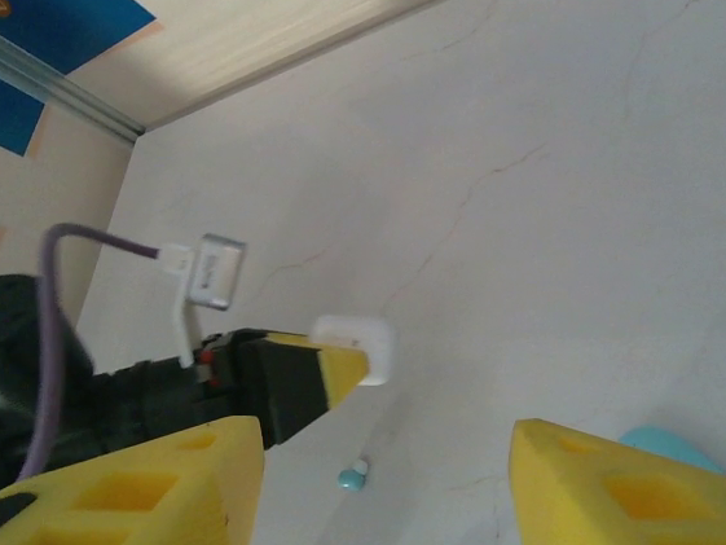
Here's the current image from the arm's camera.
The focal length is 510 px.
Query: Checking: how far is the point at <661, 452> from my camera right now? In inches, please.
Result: I'd say 11.0 inches.
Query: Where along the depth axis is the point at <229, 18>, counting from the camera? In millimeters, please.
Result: 650 millimeters or so.
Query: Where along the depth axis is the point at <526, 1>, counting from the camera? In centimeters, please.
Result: It's roughly 47.5 centimeters from the lens.
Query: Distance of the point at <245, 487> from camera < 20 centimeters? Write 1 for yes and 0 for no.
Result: 1
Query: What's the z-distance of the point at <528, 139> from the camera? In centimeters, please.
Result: Close to 42.2 centimeters.
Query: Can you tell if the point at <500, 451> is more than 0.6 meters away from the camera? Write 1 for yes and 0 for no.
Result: 0
